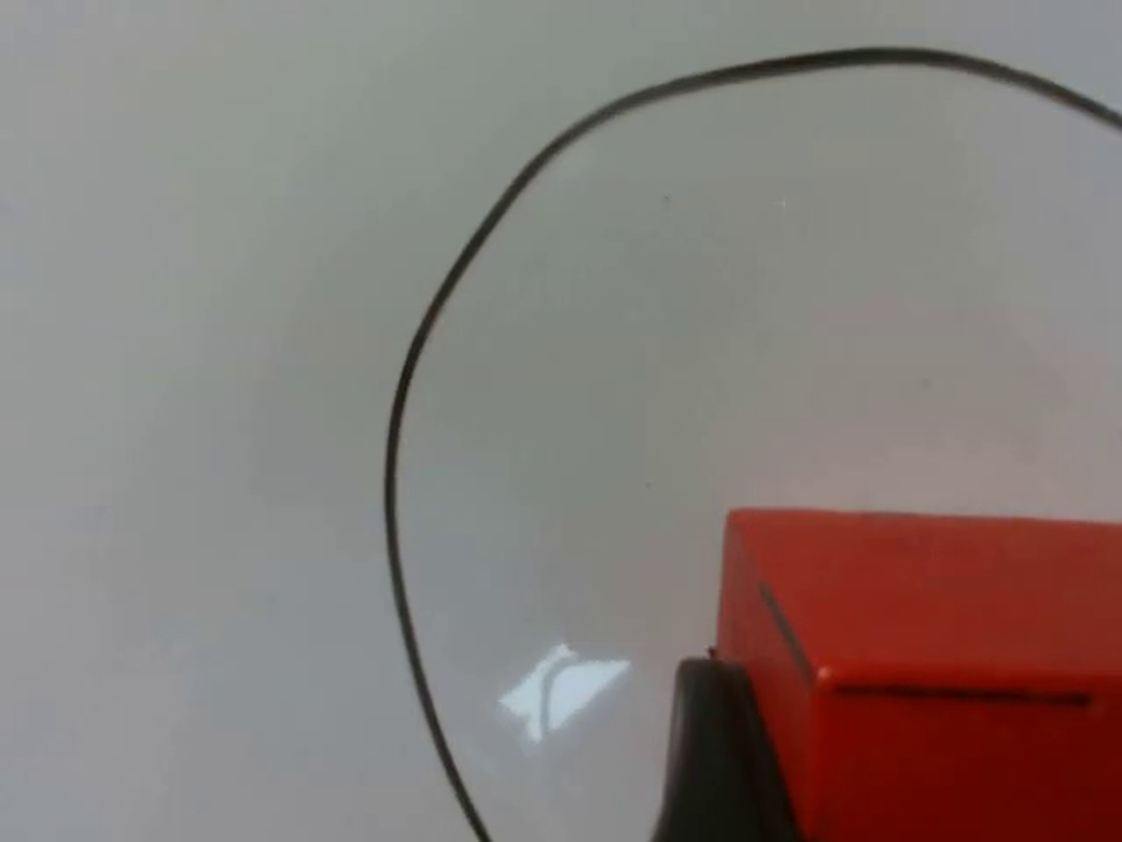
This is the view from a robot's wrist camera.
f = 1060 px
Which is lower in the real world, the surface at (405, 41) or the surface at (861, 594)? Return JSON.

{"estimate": "surface at (405, 41)"}

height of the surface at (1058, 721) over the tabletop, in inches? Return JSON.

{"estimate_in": 2}

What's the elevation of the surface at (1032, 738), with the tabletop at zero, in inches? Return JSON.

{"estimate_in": 2}

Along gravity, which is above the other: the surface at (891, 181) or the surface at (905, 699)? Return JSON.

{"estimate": "surface at (905, 699)"}

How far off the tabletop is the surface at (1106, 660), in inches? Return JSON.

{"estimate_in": 2}

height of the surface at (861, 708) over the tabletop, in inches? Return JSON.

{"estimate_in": 2}

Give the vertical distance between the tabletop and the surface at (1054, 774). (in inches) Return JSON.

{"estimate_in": 2}

